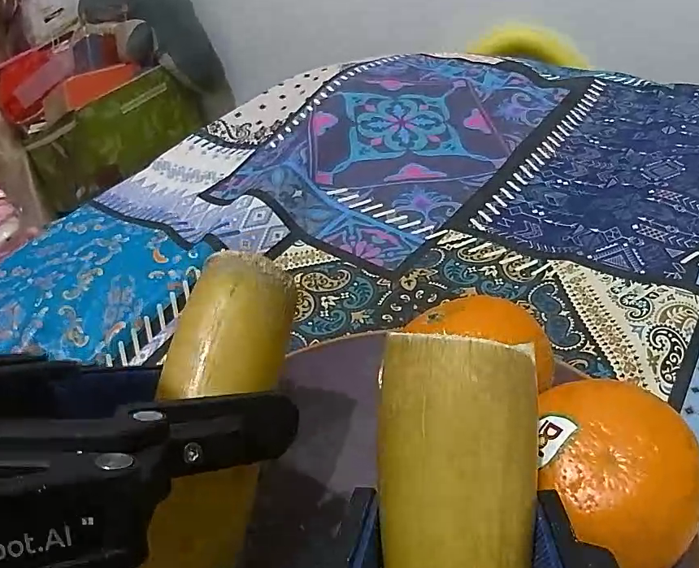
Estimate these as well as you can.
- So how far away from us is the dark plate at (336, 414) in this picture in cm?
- 19.5 centimetres
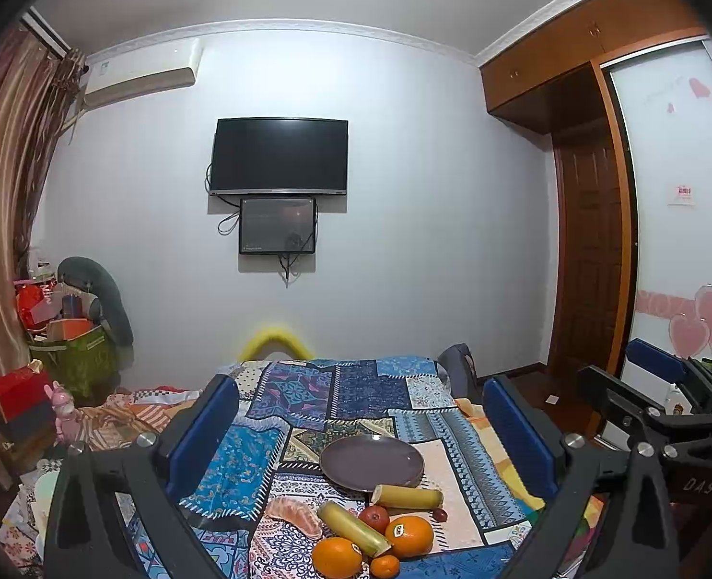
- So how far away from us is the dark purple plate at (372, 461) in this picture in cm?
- 50.5 centimetres
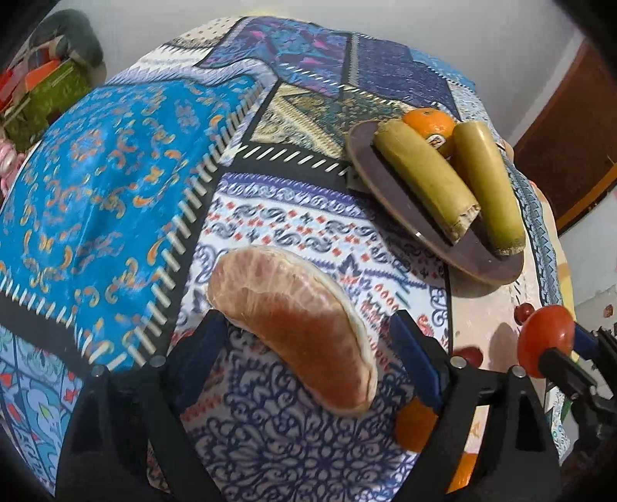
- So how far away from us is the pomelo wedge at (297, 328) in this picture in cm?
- 9.6 centimetres
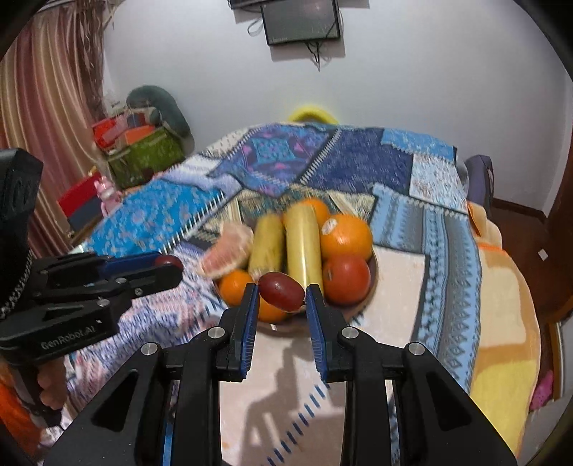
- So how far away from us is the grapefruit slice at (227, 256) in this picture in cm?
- 24.1 centimetres
